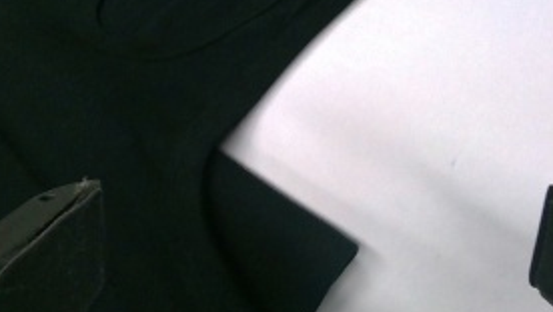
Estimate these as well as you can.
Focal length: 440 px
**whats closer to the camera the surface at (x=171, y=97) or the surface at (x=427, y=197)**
the surface at (x=427, y=197)

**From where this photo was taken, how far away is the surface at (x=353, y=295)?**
about 15.8 cm

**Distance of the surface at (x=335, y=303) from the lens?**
about 15.8 cm

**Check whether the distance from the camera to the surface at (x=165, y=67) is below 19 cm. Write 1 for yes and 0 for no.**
0

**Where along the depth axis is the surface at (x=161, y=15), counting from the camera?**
about 26.5 cm

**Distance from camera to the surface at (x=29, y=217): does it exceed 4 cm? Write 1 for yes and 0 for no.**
1

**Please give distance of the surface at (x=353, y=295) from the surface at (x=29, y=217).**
about 11.7 cm

